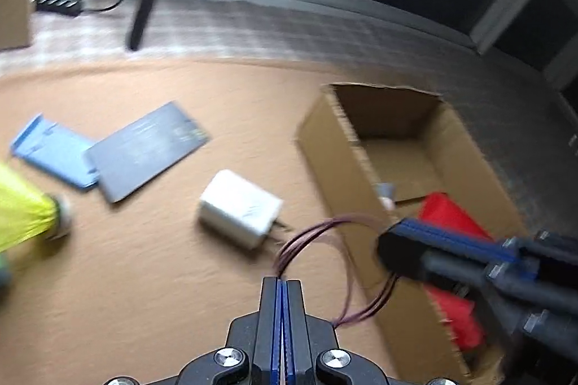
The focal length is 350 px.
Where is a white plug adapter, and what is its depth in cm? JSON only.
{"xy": [240, 207], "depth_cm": 21.8}
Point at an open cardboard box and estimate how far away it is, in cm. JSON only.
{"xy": [336, 128], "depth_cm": 24.5}
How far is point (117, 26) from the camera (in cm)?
31.0
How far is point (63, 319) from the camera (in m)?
0.159
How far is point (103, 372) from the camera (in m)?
0.153
